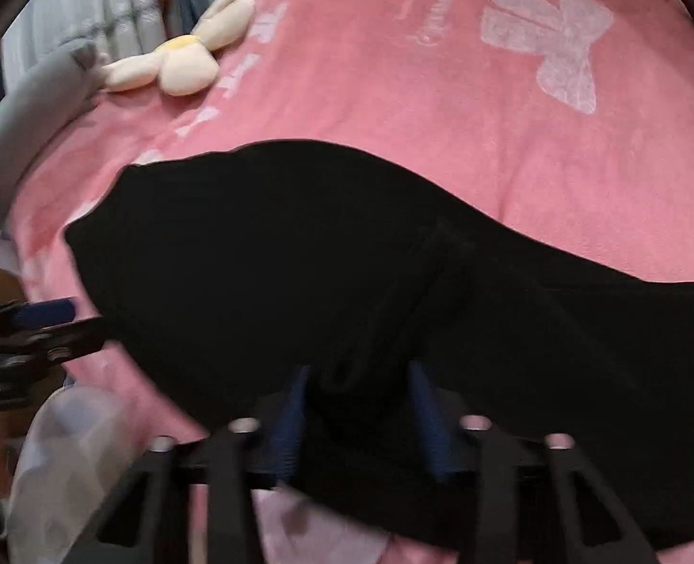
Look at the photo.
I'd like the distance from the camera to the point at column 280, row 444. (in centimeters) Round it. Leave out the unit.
7
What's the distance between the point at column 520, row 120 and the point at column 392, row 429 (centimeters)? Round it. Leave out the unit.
41
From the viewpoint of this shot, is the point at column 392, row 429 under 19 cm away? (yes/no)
yes
